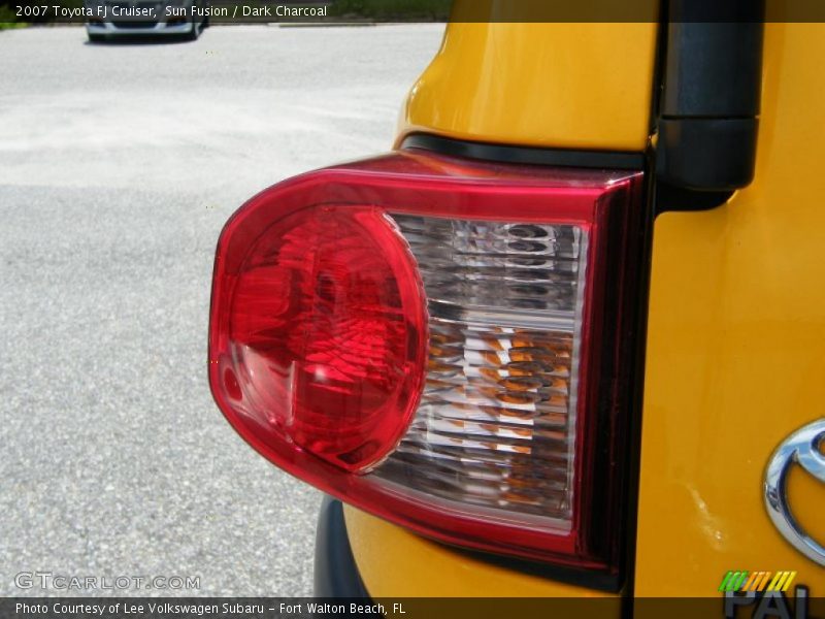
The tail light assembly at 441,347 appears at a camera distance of 95 centimeters.
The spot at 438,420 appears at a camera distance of 96 centimeters.
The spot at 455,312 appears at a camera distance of 94 centimeters.
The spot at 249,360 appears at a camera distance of 103 centimeters.
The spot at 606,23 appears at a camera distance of 88 centimeters.
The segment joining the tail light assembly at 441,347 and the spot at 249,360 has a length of 16 centimeters.
